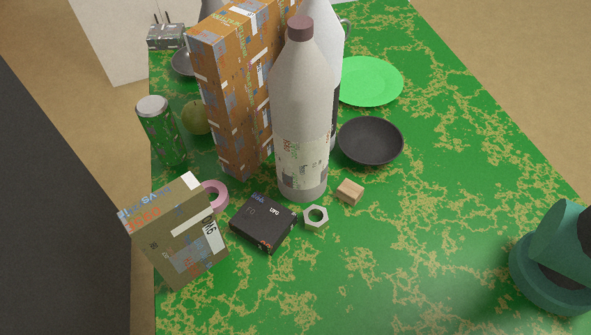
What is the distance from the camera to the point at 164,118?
605 mm

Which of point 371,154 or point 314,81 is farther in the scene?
point 371,154

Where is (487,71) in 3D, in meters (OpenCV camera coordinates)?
(1.148, -0.573, 2.215)

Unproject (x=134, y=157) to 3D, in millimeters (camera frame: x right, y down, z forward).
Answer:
(-811, -51, 1863)

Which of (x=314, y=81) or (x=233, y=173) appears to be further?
(x=233, y=173)

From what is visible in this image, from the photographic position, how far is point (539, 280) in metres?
0.51

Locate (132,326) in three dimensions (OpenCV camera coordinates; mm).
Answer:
(-600, 584, 1365)

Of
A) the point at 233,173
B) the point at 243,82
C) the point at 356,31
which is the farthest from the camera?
the point at 356,31

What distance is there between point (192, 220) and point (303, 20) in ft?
0.89

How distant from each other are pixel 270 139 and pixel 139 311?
1080 millimetres

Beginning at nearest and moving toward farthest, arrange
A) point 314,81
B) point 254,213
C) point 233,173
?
point 314,81
point 254,213
point 233,173

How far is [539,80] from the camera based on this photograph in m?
2.15

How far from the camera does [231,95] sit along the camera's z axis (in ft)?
1.70

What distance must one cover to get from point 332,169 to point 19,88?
876 millimetres

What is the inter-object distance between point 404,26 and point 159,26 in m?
0.62

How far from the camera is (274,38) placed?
544mm

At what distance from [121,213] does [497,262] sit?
1.748 feet

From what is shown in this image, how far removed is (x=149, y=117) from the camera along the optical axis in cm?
58.9

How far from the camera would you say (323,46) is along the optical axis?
0.51 meters

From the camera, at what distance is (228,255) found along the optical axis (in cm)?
57.9

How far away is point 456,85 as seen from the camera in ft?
2.67

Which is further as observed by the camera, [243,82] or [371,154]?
[371,154]

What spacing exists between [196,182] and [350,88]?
478 millimetres
